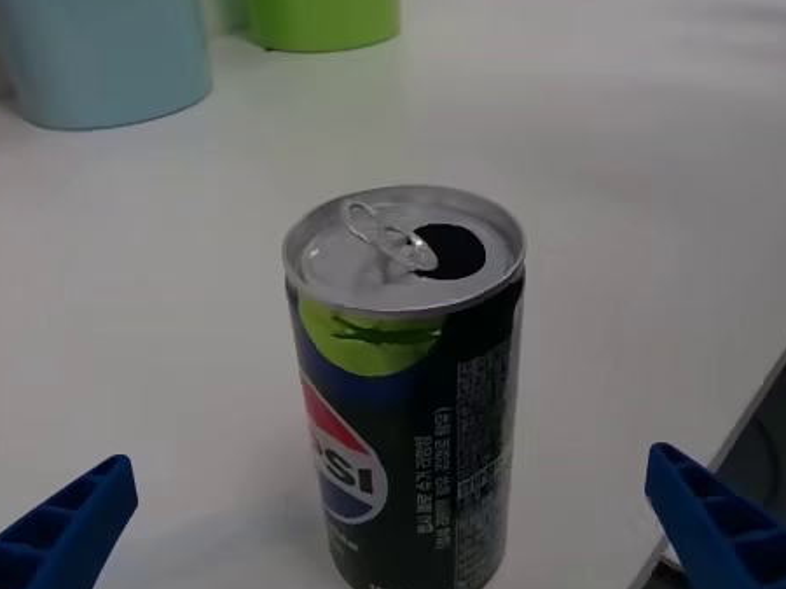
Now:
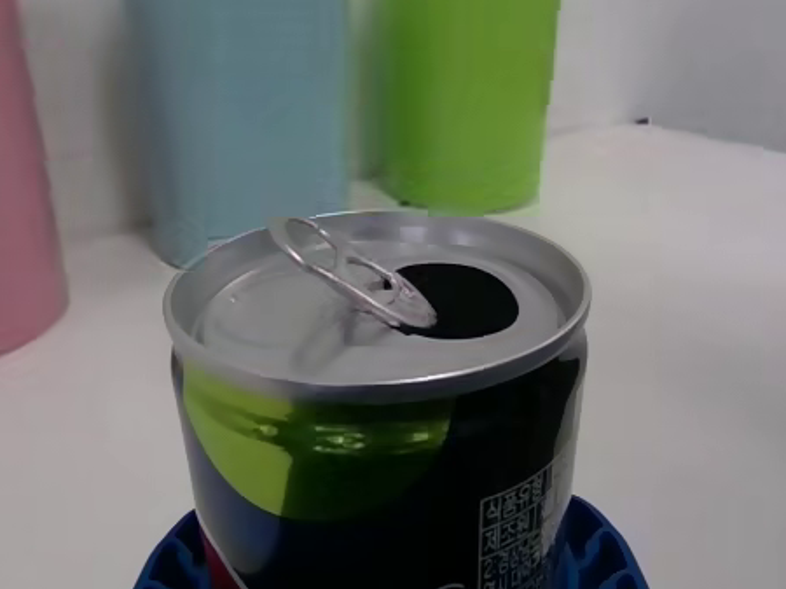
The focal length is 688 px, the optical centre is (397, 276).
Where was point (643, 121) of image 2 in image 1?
out of view
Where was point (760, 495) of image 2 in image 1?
[559, 236]
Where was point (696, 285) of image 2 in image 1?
[536, 91]
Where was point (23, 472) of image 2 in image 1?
out of view
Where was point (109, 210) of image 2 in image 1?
out of view
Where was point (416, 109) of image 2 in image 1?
out of view
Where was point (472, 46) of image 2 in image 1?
out of view
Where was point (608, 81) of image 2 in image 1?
out of view
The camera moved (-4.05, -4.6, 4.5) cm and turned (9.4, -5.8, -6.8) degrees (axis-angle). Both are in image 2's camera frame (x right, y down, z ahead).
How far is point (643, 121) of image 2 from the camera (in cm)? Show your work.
Same point in image 1: out of view, so can't triangulate
Depth by eye ≈ 100.9 cm
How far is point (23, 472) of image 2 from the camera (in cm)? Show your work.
Same point in image 1: out of view, so can't triangulate
Depth by eye ≈ 30.3 cm
